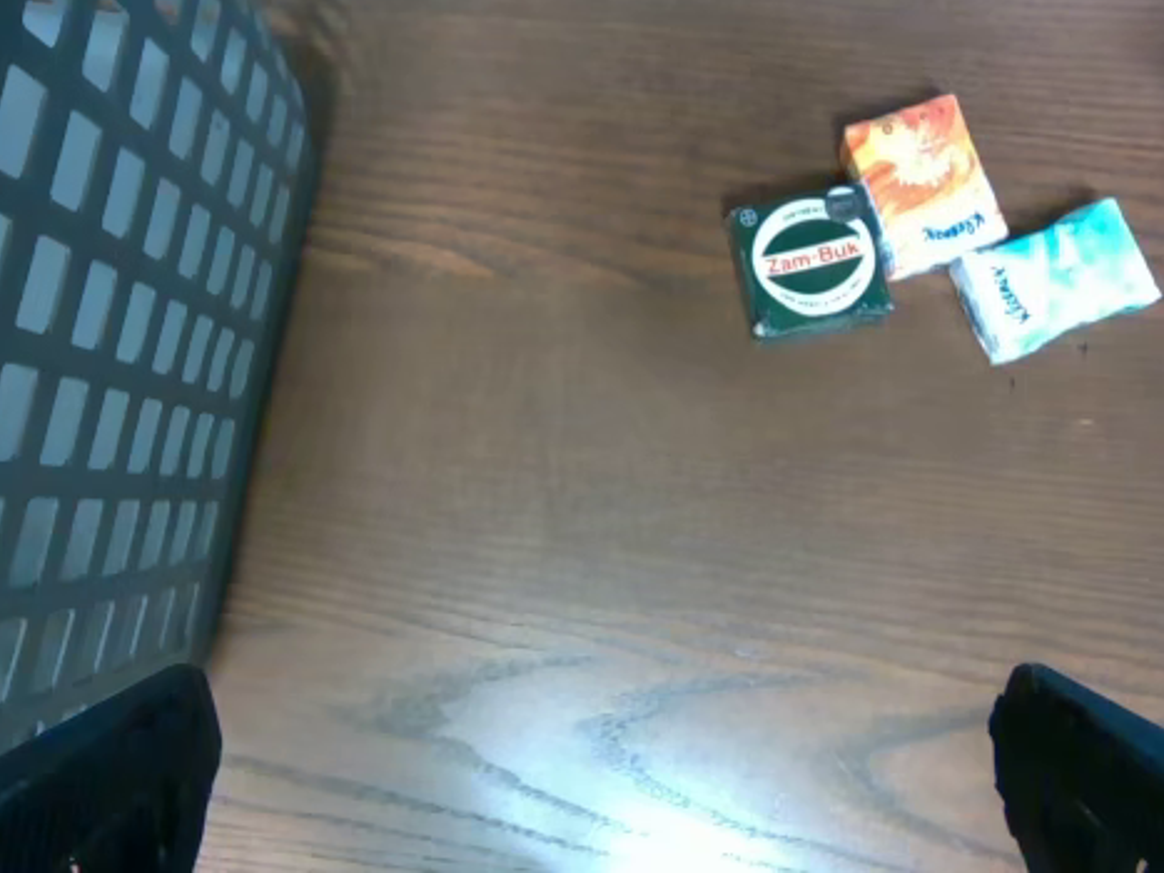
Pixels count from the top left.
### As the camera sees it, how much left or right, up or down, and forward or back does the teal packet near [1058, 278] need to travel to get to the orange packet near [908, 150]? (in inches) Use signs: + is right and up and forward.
(-2.3, +2.4, +0.7)

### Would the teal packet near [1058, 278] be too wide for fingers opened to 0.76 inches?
Yes

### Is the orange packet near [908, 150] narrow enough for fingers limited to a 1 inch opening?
No

